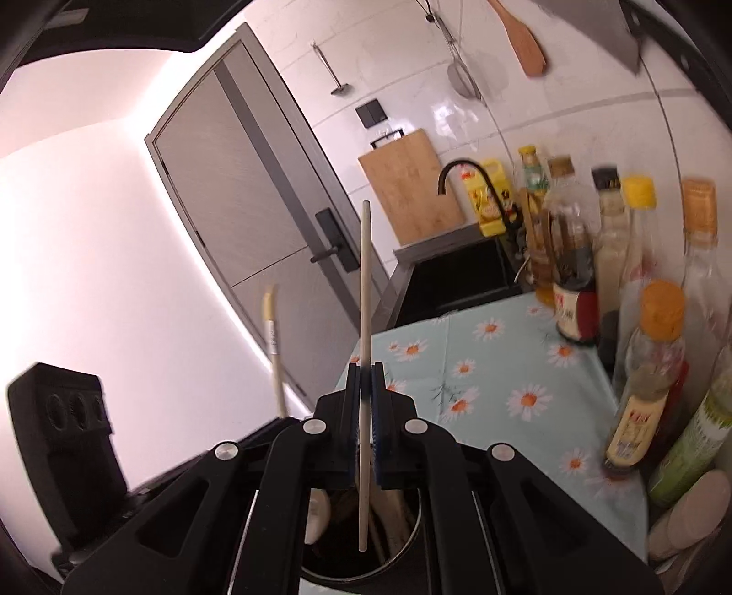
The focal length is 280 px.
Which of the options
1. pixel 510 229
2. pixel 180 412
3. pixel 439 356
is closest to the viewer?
pixel 439 356

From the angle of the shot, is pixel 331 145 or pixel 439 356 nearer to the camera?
pixel 439 356

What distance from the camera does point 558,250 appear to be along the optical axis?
11.51 inches

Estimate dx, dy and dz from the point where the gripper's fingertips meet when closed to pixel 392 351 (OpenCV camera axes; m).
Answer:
(0.059, 0.059, 0.432)

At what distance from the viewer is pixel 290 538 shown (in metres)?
0.04

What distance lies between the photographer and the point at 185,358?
1.23 meters

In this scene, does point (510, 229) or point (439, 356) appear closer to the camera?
point (439, 356)

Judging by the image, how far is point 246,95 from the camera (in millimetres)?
872

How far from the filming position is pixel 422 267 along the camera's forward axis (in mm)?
951

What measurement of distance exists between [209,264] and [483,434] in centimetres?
153.5

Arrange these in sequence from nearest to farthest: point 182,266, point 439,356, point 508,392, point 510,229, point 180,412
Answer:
point 508,392, point 439,356, point 510,229, point 180,412, point 182,266

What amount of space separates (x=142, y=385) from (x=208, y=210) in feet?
3.06

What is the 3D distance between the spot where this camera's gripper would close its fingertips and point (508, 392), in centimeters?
29.6

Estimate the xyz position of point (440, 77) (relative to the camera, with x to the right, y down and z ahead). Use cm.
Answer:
(25.4, -74.5, 67.4)

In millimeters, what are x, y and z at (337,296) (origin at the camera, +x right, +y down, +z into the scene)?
(-113, -34, 1270)

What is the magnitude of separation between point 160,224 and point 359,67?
126.9 centimetres

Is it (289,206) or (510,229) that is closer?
(510,229)

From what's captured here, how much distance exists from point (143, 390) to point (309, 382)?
98.1 centimetres

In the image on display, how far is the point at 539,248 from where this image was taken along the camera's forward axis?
1.270 ft

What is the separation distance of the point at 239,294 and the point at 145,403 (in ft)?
2.60

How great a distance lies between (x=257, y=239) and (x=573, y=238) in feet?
4.11

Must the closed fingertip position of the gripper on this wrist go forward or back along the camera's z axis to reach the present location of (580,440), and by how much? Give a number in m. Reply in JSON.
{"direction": "forward", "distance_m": 0.082}

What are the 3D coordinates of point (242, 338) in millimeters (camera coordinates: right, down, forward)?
(-720, 204, 1571)

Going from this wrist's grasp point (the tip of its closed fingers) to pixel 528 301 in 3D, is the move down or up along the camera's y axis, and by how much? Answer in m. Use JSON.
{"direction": "up", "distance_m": 0.041}

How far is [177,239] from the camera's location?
4.274 ft

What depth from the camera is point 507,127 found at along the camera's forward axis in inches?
25.48

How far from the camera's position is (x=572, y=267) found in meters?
0.29
